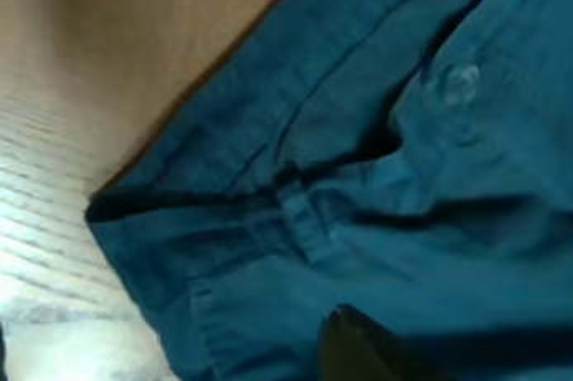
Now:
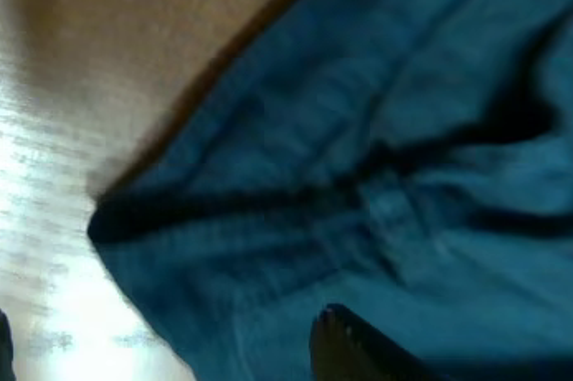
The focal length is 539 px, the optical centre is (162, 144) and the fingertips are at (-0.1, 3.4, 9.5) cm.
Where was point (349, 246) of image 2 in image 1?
[270, 235]
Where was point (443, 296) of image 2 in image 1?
[340, 273]
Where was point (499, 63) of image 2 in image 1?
[366, 111]
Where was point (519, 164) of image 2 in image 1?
[381, 176]
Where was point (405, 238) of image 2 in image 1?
[309, 229]
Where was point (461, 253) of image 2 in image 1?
[349, 241]
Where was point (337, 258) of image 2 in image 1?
[261, 242]
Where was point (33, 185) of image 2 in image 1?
[46, 186]
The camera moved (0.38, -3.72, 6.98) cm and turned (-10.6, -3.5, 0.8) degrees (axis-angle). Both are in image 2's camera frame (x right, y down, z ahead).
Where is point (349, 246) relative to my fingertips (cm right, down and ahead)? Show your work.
Same point in image 1: (270, 235)
Lens distortion: small
With the camera's turn undone = (270, 235) rotated by (10.6, 3.5, -0.8) degrees = (304, 133)
Disparity in y = 133 − 246 = -113 px
Pixels from centre = 133 − 144 = -11 px
Depth = (focal length × move down − pixels from centre × move ahead) ÷ disparity = (539 × (-3.72) − (-11) × 6.98) ÷ (-113) = (-2005.08 − (-76.78)) ÷ (-113) = -1928.3 ÷ (-113) = 17.1 cm
Right of the camera = (x − centre x) × depth ÷ focal length = (349 − 162) × 17.1 ÷ 539 = 5.9 cm
Down from the camera = (y − centre y) × depth ÷ focal length = (246 − 144) × 17.1 ÷ 539 = 3.2 cm
Offset = (right, down, depth) − fingertips = (5.9, 3.2, 17.1) − (-0.1, 3.4, 9.5) = (6.0, -0.2, 7.6) cm
Between the fingers? no
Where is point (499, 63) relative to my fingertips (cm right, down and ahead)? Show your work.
Same point in image 1: (366, 111)
Lens distortion: small
With the camera's turn undone = (366, 111) rotated by (10.6, 3.5, -0.8) degrees = (410, 3)
Disparity in x = 410 − 499 = -89 px
Pixels from centre = 410 − 162 = 248 px
Depth = (focal length × move right − pixels from centre × move ahead) ÷ disparity = (539 × 0.38 − 248 × 6.98) ÷ (-89) = (204.82 − 1731.04) ÷ (-89) = -1526.22 ÷ (-89) = 17.1 cm
Right of the camera = (x − centre x) × depth ÷ focal length = (499 − 162) × 17.1 ÷ 539 = 10.7 cm
Down from the camera = (y − centre y) × depth ÷ focal length = (63 − 144) × 17.1 ÷ 539 = -2.6 cm
Offset = (right, down, depth) − fingertips = (10.7, -2.6, 17.1) − (-0.1, 3.4, 9.5) = (10.8, -6.0, 7.6) cm
Between the fingers? no
